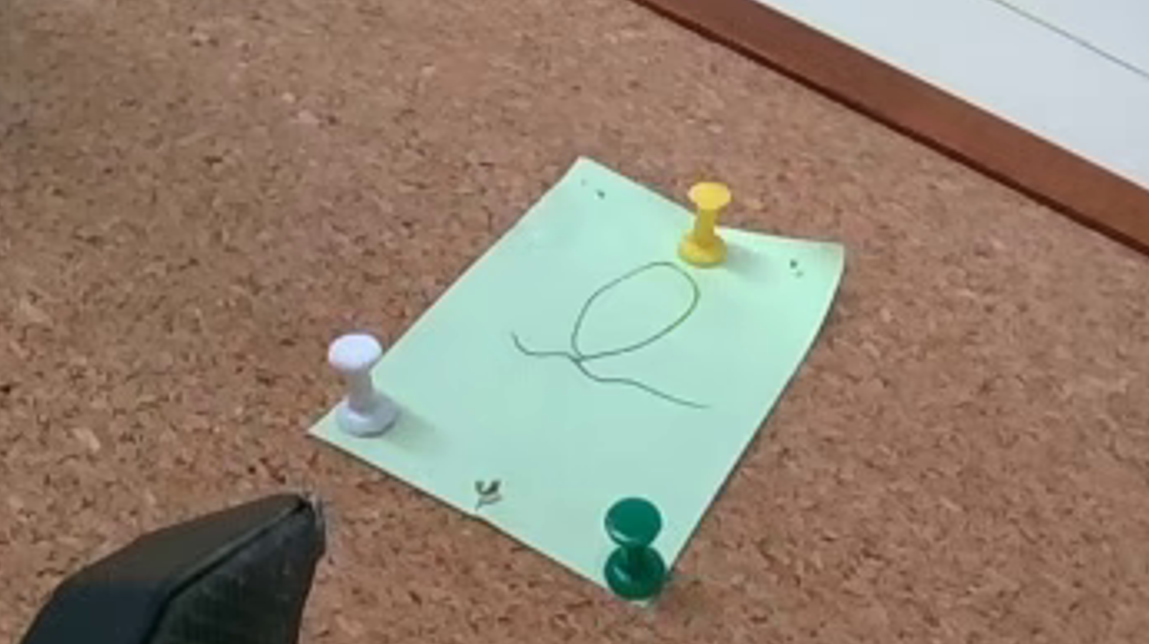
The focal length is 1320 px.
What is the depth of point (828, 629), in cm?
16.2
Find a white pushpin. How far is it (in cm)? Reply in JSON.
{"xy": [363, 413], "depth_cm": 17.0}
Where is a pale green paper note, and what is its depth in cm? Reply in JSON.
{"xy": [532, 439], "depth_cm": 17.5}
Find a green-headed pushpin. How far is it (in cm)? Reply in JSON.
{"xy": [635, 572], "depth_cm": 16.0}
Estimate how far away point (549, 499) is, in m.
0.168
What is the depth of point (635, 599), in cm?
16.0
